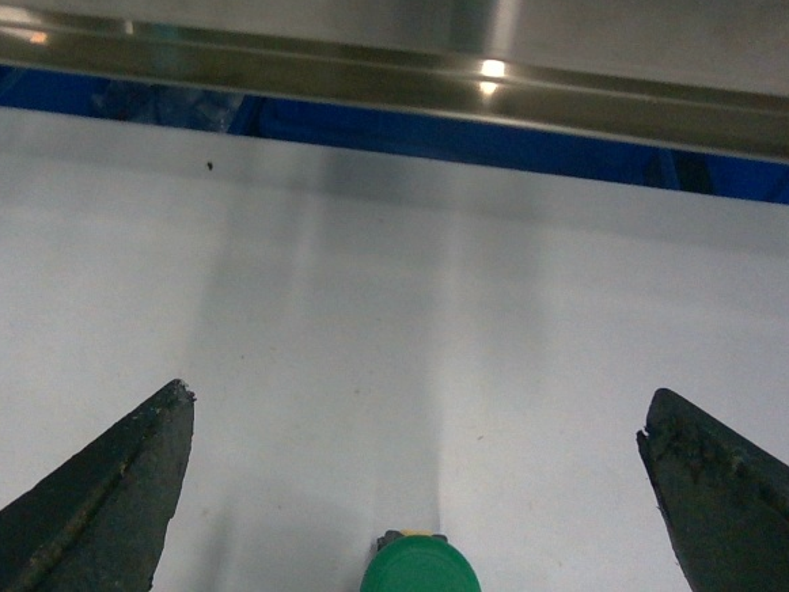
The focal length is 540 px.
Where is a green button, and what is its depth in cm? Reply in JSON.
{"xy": [423, 565], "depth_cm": 16.3}
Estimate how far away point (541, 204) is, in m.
0.33
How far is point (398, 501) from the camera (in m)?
0.25
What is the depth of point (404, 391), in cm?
27.2
